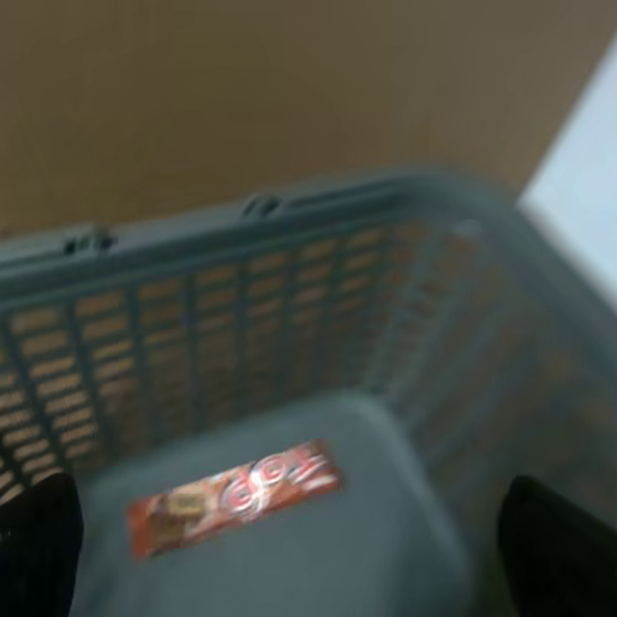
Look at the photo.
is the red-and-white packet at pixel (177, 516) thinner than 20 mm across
No.

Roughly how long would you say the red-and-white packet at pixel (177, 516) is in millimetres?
170 mm.

